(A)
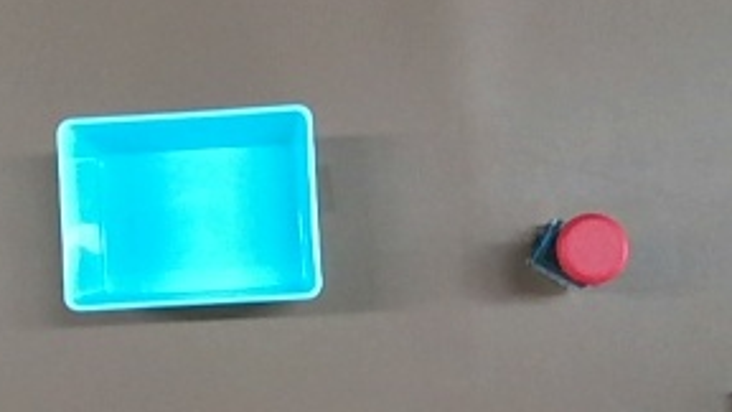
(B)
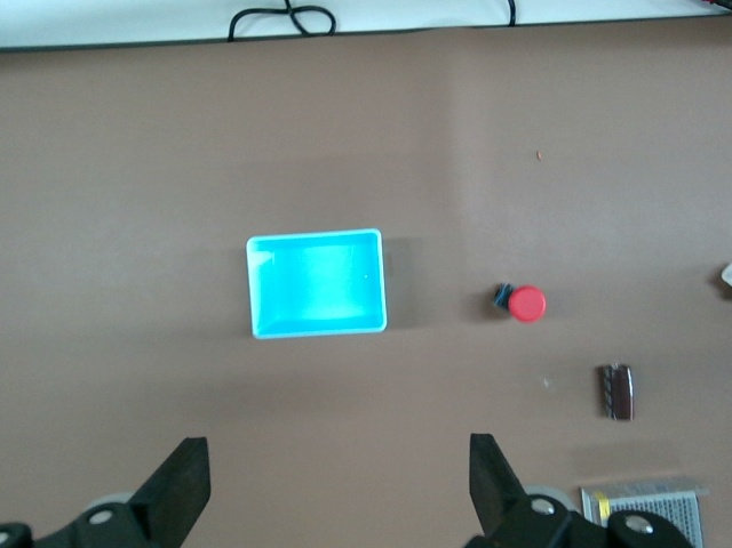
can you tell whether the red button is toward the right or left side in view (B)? right
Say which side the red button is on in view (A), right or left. right
